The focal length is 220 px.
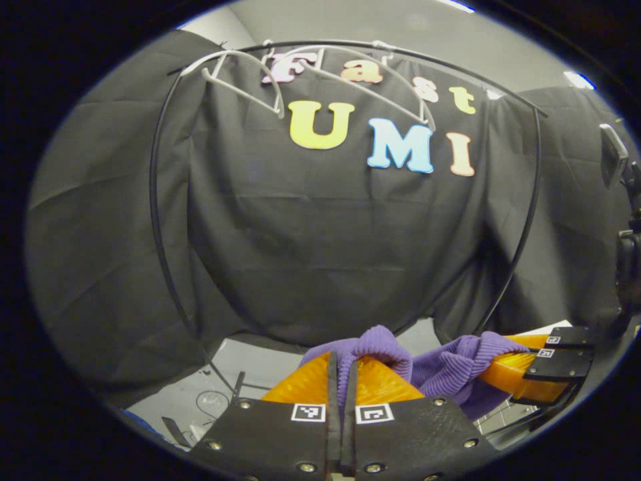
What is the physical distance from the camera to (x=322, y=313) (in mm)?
1077

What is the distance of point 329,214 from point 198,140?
2.704 ft

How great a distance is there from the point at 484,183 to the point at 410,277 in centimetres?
72.5

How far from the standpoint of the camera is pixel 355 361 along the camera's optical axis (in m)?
0.113

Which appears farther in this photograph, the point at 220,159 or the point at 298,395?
the point at 220,159

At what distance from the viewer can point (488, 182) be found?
2.761 ft

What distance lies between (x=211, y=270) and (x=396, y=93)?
4.715 feet

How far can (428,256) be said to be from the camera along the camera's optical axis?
0.978 metres

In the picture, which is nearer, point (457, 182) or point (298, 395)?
point (298, 395)

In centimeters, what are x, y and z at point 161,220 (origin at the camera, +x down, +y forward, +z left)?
(-10.7, 79.7, 75.5)

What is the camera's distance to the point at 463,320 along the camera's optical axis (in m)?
1.073

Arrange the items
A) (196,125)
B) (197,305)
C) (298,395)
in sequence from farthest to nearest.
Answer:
(197,305), (196,125), (298,395)

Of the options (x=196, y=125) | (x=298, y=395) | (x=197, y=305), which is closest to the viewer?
(x=298, y=395)

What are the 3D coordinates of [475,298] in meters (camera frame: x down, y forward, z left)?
(0.418, 1.036, -0.964)

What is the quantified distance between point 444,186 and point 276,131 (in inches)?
33.43

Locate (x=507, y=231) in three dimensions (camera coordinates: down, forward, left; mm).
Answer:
(-63, 848, -1031)

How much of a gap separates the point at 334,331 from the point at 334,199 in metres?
0.814

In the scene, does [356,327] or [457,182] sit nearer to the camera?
[457,182]

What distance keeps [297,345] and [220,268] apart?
0.675 m

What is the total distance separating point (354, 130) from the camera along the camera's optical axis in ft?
2.743

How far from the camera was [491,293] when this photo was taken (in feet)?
3.074

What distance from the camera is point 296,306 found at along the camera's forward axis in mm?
1086

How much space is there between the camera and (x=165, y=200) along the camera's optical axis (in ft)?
2.636
